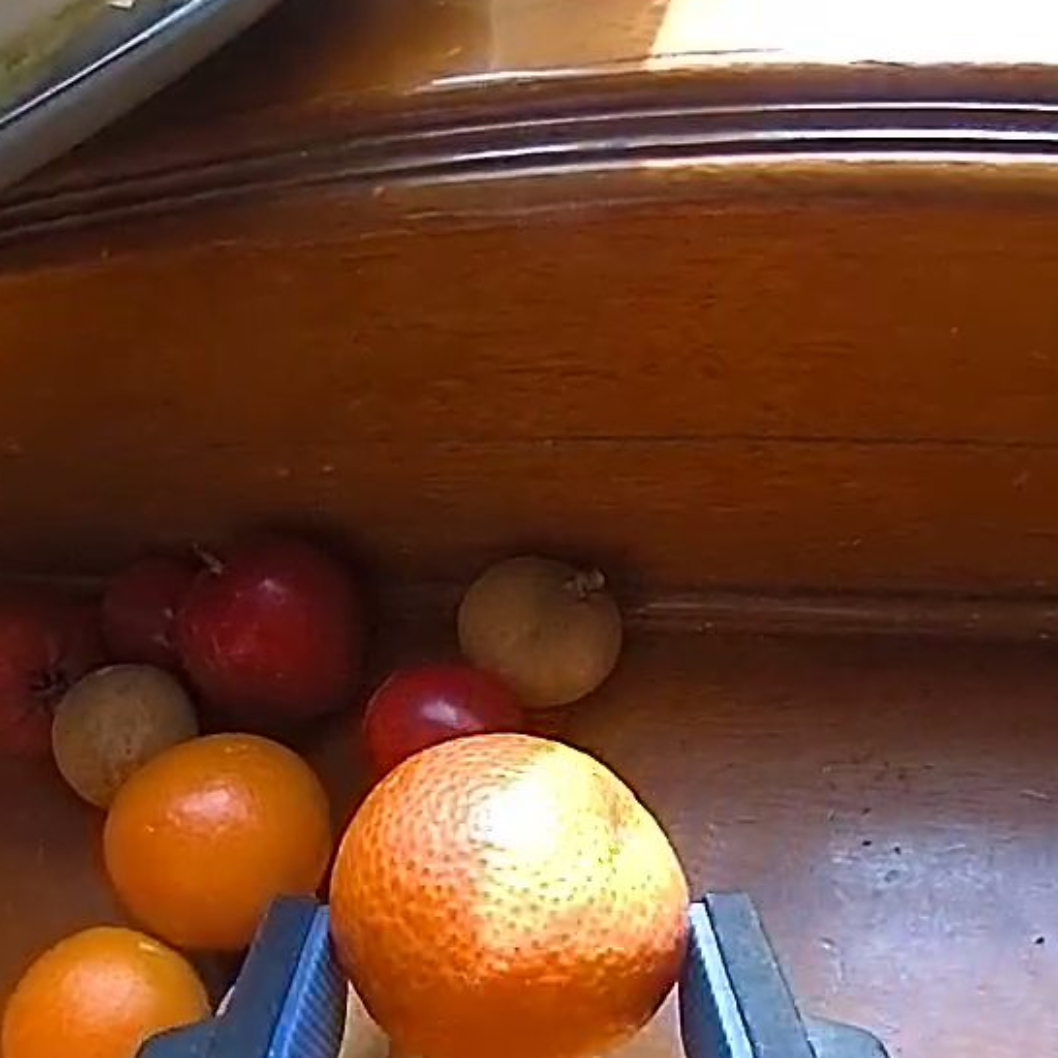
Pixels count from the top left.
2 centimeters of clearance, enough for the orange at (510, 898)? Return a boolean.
False
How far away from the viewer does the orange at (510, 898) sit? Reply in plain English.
The camera is separated from the orange at (510, 898) by 10.4 centimeters.
